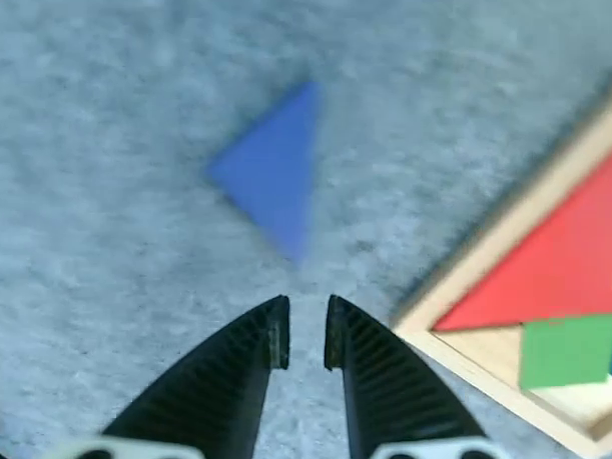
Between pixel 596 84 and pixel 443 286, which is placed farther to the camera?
pixel 443 286

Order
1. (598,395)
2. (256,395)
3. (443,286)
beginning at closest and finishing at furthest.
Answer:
(256,395), (443,286), (598,395)

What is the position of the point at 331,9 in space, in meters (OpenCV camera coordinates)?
(0.008, -0.067, 0.136)

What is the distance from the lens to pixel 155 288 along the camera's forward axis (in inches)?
7.18

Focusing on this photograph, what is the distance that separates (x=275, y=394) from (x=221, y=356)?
11.5 centimetres

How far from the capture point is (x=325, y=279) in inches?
6.99

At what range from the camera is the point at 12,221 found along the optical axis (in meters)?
0.172

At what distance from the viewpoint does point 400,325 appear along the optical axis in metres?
0.176

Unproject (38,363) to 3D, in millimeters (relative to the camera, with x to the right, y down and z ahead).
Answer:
(-118, 59, 203)

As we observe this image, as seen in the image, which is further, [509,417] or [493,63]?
[509,417]

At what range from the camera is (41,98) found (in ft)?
0.495

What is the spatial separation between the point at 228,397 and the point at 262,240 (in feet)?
0.281

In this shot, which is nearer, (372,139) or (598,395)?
(372,139)

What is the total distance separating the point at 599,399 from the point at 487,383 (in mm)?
55

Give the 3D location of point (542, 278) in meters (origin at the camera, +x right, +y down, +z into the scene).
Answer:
(0.086, 0.018, 0.162)

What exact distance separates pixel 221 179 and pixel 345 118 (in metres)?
0.046

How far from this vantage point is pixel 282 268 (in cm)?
17.6

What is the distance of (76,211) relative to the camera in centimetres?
16.9

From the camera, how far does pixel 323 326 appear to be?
0.187m

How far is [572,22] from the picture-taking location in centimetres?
13.5

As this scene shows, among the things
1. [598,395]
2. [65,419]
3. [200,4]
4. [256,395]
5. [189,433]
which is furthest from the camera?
[65,419]

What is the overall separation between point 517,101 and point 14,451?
0.278 metres

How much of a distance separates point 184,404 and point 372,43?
0.114m
